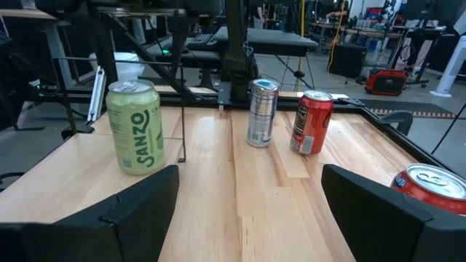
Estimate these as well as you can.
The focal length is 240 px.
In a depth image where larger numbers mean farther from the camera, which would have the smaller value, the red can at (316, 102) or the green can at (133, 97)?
The green can.
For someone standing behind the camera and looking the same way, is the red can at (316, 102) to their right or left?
Right.
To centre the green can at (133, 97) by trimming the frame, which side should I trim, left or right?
Right.
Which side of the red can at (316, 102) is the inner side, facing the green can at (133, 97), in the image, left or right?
Left.
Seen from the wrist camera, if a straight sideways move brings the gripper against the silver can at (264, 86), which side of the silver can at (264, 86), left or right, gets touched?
Left.
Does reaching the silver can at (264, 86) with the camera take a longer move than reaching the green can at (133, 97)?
Yes.
